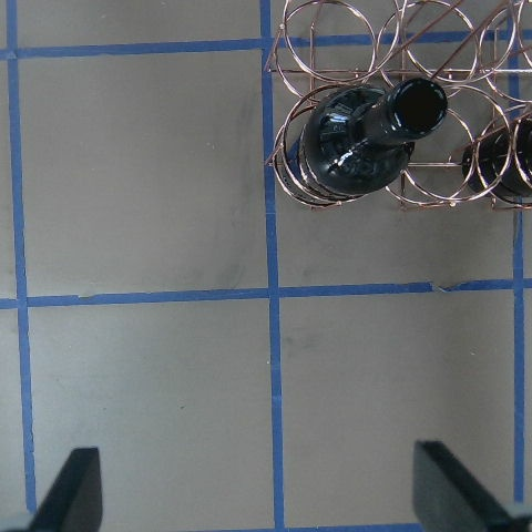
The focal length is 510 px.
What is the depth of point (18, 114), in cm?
49.0
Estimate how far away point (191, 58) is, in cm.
48.8
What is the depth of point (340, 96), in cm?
32.8
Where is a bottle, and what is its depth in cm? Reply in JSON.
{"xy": [354, 149], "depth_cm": 31.2}
